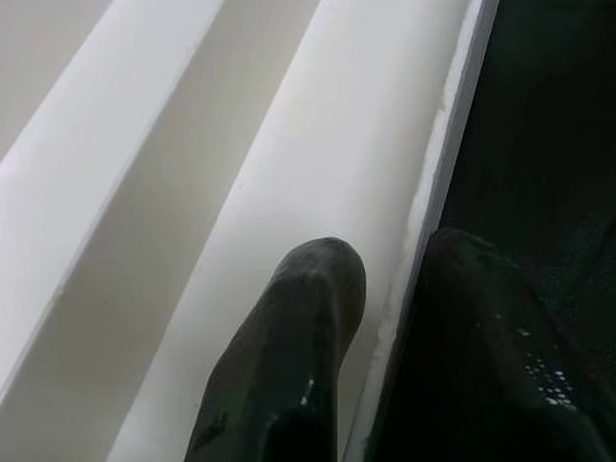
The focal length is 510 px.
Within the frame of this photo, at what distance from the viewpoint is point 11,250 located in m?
0.18

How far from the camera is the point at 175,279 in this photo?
14.5 cm

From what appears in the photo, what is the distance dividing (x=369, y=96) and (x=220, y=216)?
62 mm

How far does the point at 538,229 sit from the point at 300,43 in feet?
0.34

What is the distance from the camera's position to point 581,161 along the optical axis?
0.12 metres

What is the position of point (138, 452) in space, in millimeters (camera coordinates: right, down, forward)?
(-43, 56, 132)

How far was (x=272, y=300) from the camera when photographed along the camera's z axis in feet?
0.24

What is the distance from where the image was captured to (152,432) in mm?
133

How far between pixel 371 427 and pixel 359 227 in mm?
75

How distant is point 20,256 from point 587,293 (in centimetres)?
16.9

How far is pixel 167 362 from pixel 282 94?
0.09m

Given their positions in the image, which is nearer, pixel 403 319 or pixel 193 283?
pixel 403 319

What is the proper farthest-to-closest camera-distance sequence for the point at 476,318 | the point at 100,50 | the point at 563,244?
the point at 100,50
the point at 563,244
the point at 476,318

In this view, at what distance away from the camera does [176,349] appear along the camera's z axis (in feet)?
0.46

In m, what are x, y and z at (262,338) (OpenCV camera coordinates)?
(-0.006, 0.014, 0.066)

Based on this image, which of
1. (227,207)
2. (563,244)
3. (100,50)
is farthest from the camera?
(100,50)

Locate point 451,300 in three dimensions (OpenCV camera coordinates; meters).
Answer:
(0.021, 0.010, 0.074)

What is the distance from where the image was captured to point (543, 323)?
0.06 m

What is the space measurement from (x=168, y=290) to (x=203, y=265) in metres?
0.01

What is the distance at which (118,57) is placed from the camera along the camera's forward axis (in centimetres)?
20.9

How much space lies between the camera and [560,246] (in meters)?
0.12

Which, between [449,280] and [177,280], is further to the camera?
[177,280]

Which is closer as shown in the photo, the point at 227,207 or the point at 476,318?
the point at 476,318
